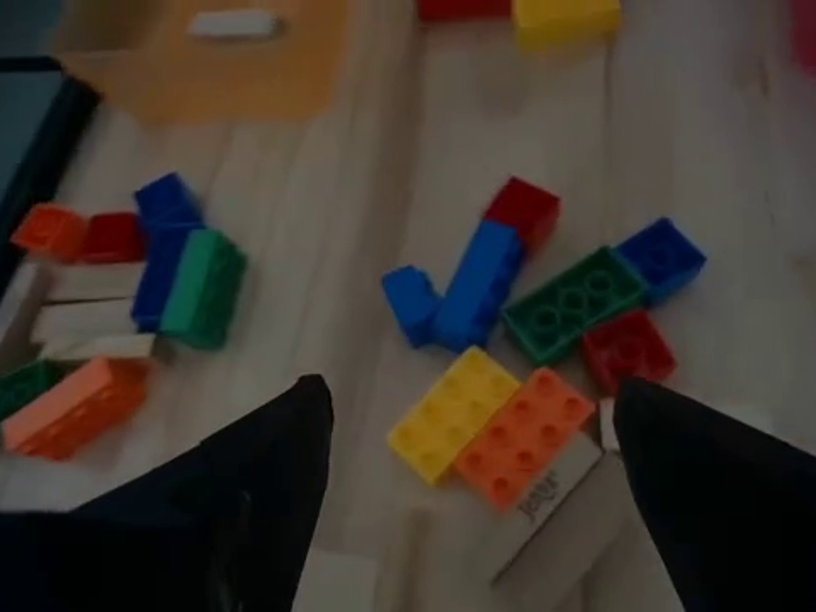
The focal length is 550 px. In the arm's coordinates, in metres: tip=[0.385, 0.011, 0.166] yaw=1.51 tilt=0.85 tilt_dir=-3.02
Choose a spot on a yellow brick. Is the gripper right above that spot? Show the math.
Yellow brick: at (430, 436)
Going straight down, the gripper lands at: (523, 510)
Gap right in the picture ≈ -0.041 m
Gap up in the picture ≈ 0.034 m
Picture right, in the arm's axes = (cos(yaw), sin(yaw)) = (cos(1.51), sin(1.51)) = (0.061, 0.998)
Picture up, in the arm's axes = (-sin(yaw), cos(yaw)) = (-0.998, 0.061)
Move = gap right * picture right + gap up * picture up = -0.041 * (0.061, 0.998) + 0.034 * (-0.998, 0.061) = (-0.036, -0.039) m
Target = tip + move = (0.385, 0.011) + (-0.036, -0.039) = (0.349, -0.028) m
Distance to move = sqrt((-0.036)^2 + (-0.039)^2) = 0.053 m
Lined up (within 0.02 m)? 0.053 >= 0.02, so no
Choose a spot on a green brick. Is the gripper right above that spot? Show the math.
Green brick: at (600, 288)
Going straight down, the gripper lands at: (523, 510)
Gap right in the picture ≈ 0.046 m
Gap up in the picture ≈ 0.103 m
Picture right, in the arm's axes = (cos(yaw), sin(yaw)) = (cos(1.51), sin(1.51)) = (0.061, 0.998)
Picture up, in the arm's axes = (-sin(yaw), cos(yaw)) = (-0.998, 0.061)
Move = gap right * picture right + gap up * picture up = 0.046 * (0.061, 0.998) + 0.103 * (-0.998, 0.061) = (-0.100, 0.052) m
Target = tip + move = (0.385, 0.011) + (-0.100, 0.052) = (0.285, 0.063) m
Distance to move = sqrt((-0.100)^2 + 0.052^2) = 0.113 m
Lined up (within 0.02 m)? 0.113 >= 0.02, so no
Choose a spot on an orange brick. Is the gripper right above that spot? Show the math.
Orange brick: at (514, 449)
Going straight down, the gripper lands at: (523, 510)
Gap right in the picture ≈ -0.003 m
Gap up in the picture ≈ 0.026 m
Picture right, in the arm's axes = (cos(yaw), sin(yaw)) = (cos(1.51), sin(1.51)) = (0.061, 0.998)
Picture up, in the arm's axes = (-sin(yaw), cos(yaw)) = (-0.998, 0.061)
Move = gap right * picture right + gap up * picture up = -0.003 * (0.061, 0.998) + 0.026 * (-0.998, 0.061) = (-0.026, -0.001) m
Target = tip + move = (0.385, 0.011) + (-0.026, -0.001) = (0.359, 0.010) m
Distance to move = sqrt((-0.026)^2 + (-0.001)^2) = 0.026 m
Lined up (within 0.02 m)? 0.026 >= 0.02, so no
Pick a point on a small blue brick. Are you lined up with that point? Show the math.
Small blue brick: at (480, 288)
Going straight down, the gripper lands at: (523, 510)
Gap right in the picture ≈ -0.013 m
Gap up in the picture ≈ 0.101 m
Picture right, in the arm's axes = (cos(yaw), sin(yaw)) = (cos(1.51), sin(1.51)) = (0.061, 0.998)
Picture up, in the arm's axes = (-sin(yaw), cos(yaw)) = (-0.998, 0.061)
Move = gap right * picture right + gap up * picture up = -0.013 * (0.061, 0.998) + 0.101 * (-0.998, 0.061) = (-0.102, -0.007) m
Target = tip + move = (0.385, 0.011) + (-0.102, -0.007) = (0.283, 0.004) m
Distance to move = sqrt((-0.102)^2 + (-0.007)^2) = 0.102 m
Lined up (within 0.02 m)? 0.102 >= 0.02, so no
